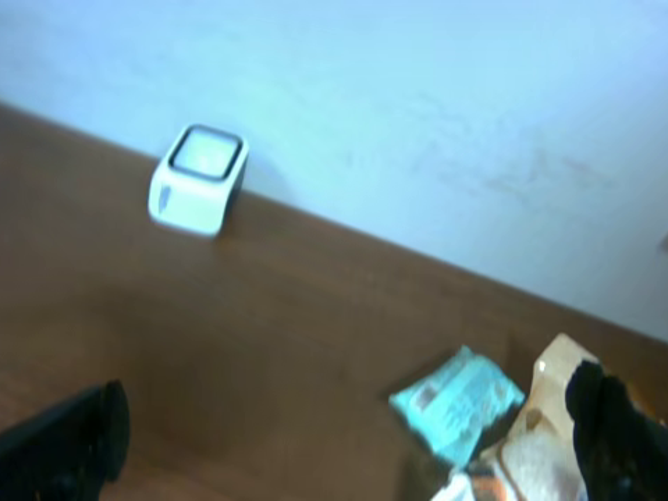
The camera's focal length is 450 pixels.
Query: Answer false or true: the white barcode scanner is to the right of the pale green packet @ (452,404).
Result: false
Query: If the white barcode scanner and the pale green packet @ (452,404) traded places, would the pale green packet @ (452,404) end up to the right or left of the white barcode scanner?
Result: left
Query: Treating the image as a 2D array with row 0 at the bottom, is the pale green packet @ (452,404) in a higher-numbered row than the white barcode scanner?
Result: no
